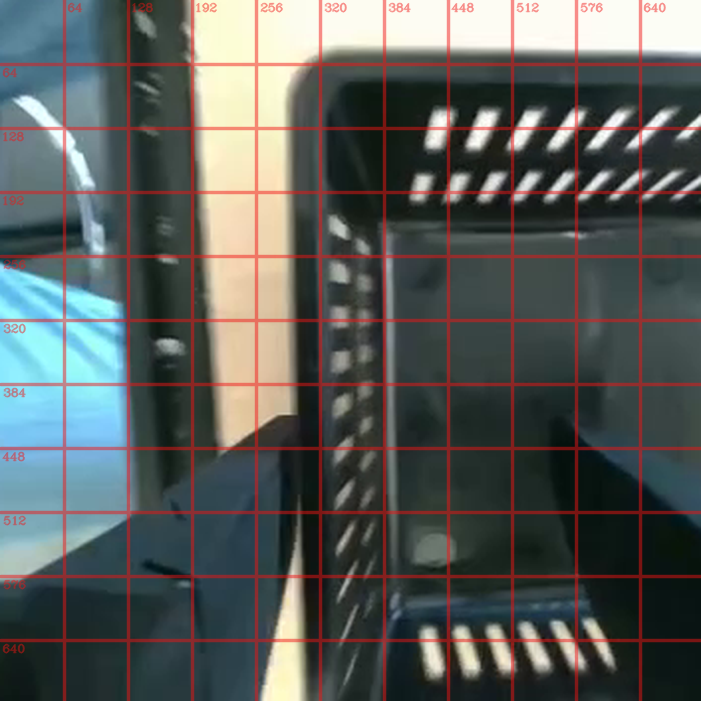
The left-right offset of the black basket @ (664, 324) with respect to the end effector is 5 cm to the right.
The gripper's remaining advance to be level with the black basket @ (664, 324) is 4 cm.
